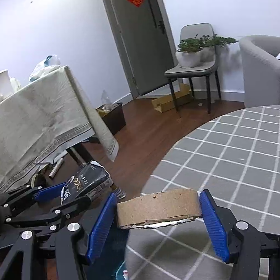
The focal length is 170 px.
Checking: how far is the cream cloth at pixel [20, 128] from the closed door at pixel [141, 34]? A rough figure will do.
2.34 m
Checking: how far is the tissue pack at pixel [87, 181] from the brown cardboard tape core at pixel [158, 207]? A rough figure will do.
0.13 m
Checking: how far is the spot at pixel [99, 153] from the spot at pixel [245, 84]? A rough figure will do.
1.27 m
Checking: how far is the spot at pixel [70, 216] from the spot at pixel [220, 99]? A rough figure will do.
1.75 m
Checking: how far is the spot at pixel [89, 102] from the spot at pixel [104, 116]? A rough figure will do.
0.90 m
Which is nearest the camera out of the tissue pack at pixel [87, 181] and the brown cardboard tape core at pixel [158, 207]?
The brown cardboard tape core
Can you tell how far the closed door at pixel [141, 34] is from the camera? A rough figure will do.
2.19 m
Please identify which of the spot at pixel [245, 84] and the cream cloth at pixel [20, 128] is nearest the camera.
The cream cloth at pixel [20, 128]
